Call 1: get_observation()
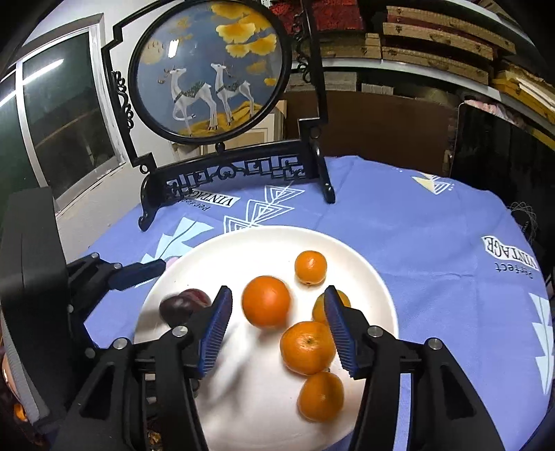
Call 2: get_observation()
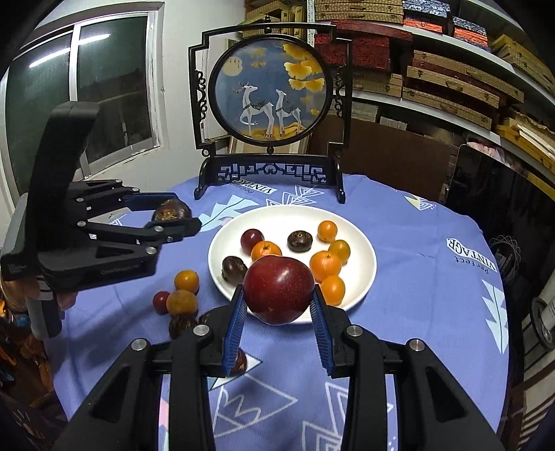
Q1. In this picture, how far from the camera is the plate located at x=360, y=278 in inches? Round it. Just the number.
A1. 11

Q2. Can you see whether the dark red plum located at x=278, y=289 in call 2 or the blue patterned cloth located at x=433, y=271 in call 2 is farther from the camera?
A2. blue patterned cloth

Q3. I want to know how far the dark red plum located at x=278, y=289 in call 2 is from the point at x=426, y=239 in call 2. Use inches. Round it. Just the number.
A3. 17

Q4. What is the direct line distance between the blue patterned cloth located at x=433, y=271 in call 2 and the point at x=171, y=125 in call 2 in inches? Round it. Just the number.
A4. 60

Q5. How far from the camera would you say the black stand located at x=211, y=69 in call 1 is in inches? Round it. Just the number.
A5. 11

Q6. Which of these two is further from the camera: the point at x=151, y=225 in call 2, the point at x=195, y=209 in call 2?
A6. point at x=195, y=209 in call 2

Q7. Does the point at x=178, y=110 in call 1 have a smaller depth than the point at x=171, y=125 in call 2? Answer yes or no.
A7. Yes.

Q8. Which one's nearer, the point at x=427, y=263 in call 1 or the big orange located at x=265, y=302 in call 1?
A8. big orange located at x=265, y=302 in call 1

